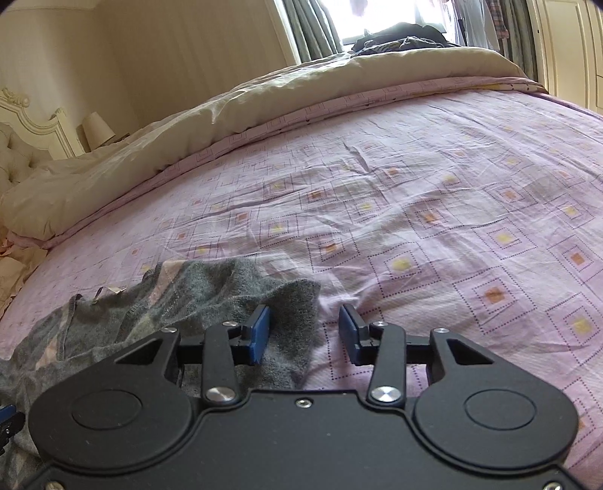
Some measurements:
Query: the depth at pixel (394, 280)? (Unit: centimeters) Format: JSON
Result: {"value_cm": 16.1}
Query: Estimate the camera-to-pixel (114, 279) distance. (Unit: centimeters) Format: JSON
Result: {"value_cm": 27.9}
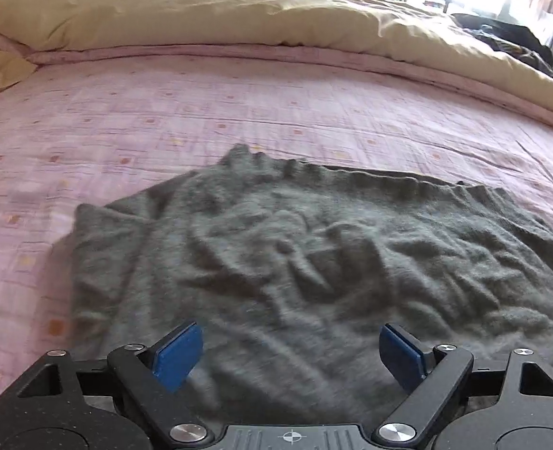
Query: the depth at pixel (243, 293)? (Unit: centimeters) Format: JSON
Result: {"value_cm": 19.5}
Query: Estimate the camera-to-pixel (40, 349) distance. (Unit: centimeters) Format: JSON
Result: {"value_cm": 15.9}
